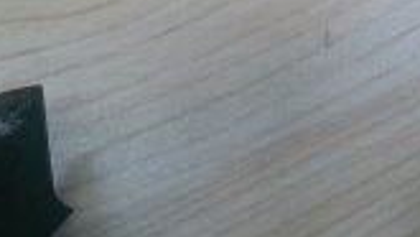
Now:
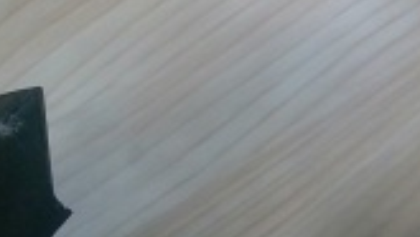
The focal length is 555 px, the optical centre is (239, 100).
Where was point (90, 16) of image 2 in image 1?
out of view
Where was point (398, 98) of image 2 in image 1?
out of view
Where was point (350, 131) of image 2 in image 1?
out of view
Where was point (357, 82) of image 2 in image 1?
out of view
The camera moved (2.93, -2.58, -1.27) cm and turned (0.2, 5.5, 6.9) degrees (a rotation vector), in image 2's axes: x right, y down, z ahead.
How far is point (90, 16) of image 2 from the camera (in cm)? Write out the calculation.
Same point in image 1: out of view, so can't triangulate
Depth ≈ 14.6 cm
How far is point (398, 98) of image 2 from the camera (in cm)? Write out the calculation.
Same point in image 1: out of view, so can't triangulate
Depth ≈ 13.8 cm
